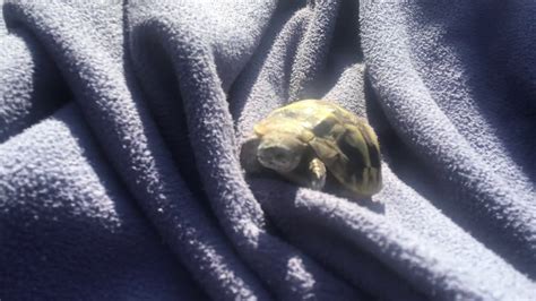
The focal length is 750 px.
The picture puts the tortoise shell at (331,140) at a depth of 24.6 cm.
